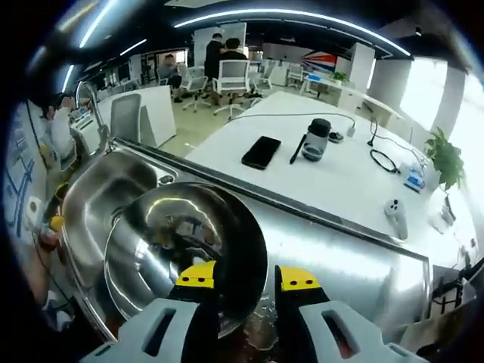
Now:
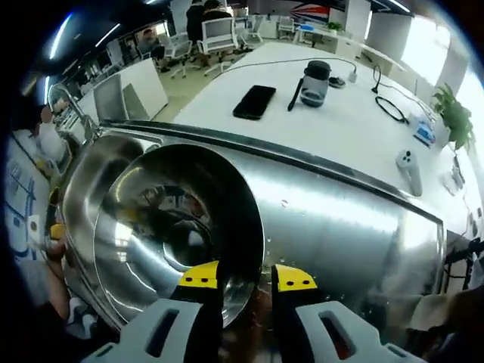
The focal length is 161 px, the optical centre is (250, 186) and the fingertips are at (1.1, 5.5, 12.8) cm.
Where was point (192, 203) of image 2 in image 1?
[207, 233]
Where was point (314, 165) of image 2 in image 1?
[309, 213]
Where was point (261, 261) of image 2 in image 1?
[262, 290]
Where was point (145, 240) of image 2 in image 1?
[155, 256]
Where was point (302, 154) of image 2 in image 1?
[297, 204]
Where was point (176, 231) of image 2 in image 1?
[185, 255]
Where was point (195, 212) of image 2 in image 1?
[208, 240]
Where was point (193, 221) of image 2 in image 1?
[202, 249]
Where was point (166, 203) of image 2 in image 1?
[184, 229]
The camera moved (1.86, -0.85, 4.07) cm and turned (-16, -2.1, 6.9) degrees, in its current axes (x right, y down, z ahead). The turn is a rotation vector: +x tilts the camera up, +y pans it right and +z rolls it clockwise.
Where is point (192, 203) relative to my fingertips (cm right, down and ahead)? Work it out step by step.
In image 1: (207, 233)
Lens distortion: small
Without the rotation = (207, 233) rotated by (16, 2.1, -6.9) degrees = (218, 191)
Disparity in x = 218 − 192 = 26 px
Pixels from centre = 218 − 250 = -32 px
Depth = (focal length × move right − pixels from centre × move ahead) / disparity = (161 × 1.86 − (-32) × 4.07) / 26 = (299.46 − (-130.24)) / 26 = 429.7 / 26 = 16.5 cm
Right of the camera ≈ -6.3 cm
Down from the camera ≈ 1.8 cm
From the fingertips = (right, down, depth) − fingertips = (-6.3, 1.8, 16.5) − (1.1, 5.5, 12.8) = (-7.4, -3.7, 3.7) cm
Would the fingertips close on that exact spot? no
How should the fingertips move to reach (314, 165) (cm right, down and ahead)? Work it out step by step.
In image 1: (309, 213)
Lens distortion: small
Without the rotation = (309, 213) rotated by (16, 2.1, -6.9) degrees = (316, 160)
Disparity in y = 160 − 165 = -5 px, too small to triangulate
Estimated depth ≈ 23.5 cm
Right of the camera ≈ 10.1 cm
Down from the camera ≈ -3.3 cm
From the fingertips = (right, down, depth) − fingertips = (10.1, -3.3, 23.5) − (1.1, 5.5, 12.8) = (9.0, -8.8, 10.7) cm
Would the fingertips close on that exact spot? no
